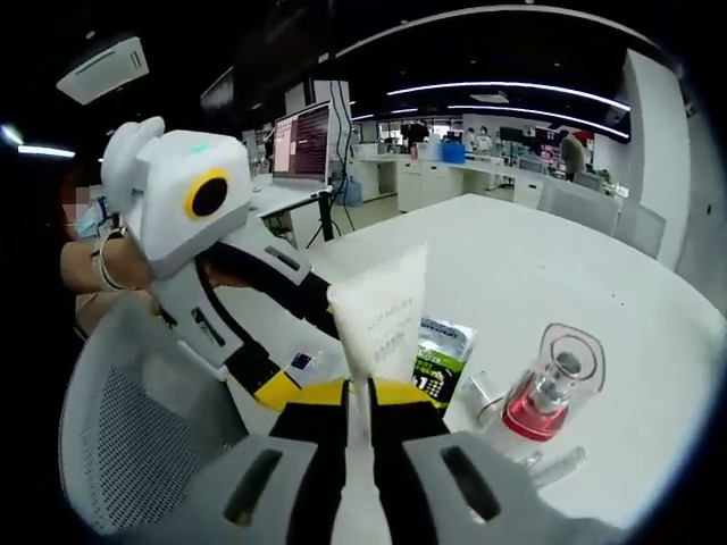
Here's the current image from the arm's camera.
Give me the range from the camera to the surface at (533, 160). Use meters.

2.407

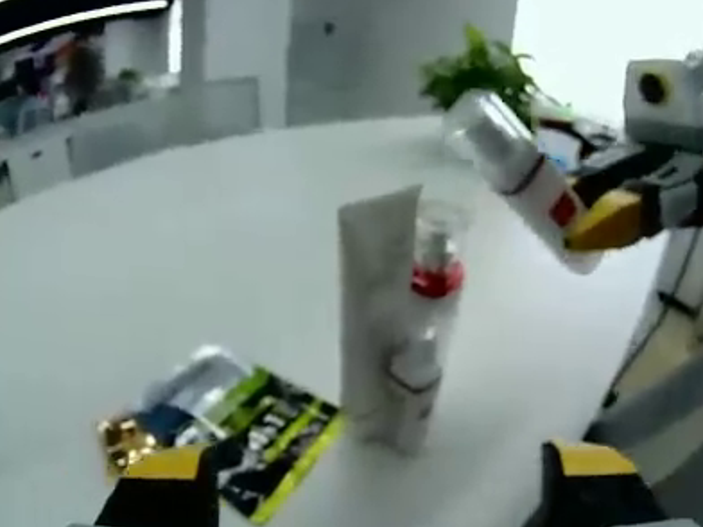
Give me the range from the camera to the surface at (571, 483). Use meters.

0.071

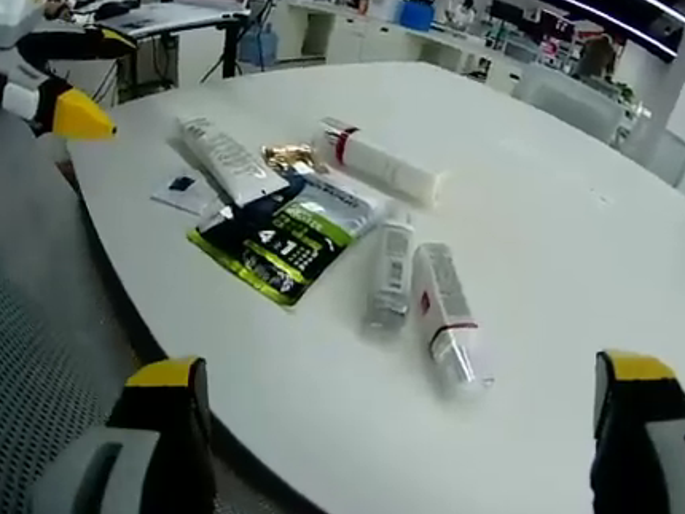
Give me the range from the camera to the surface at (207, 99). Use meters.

0.479

